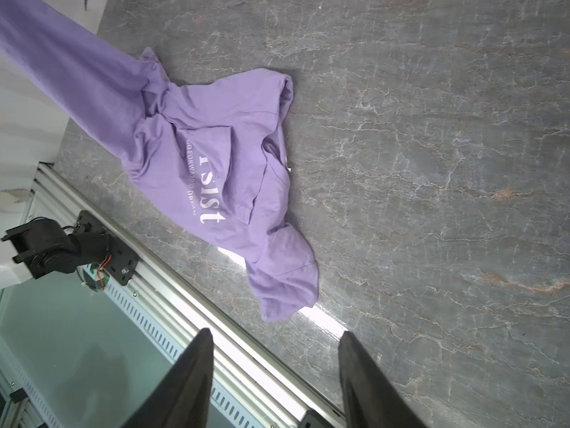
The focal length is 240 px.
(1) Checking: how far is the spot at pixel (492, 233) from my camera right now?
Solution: Looks like 31.4 centimeters.
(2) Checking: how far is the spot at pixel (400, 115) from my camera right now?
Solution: Looks like 34.2 centimeters.
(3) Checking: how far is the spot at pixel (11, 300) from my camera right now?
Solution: Looks like 63.4 centimeters.
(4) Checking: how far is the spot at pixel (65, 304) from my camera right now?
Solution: Looks like 56.2 centimeters.
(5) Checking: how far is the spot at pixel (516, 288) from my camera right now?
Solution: Looks like 30.8 centimeters.
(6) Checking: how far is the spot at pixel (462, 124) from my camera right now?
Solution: Looks like 32.1 centimeters.
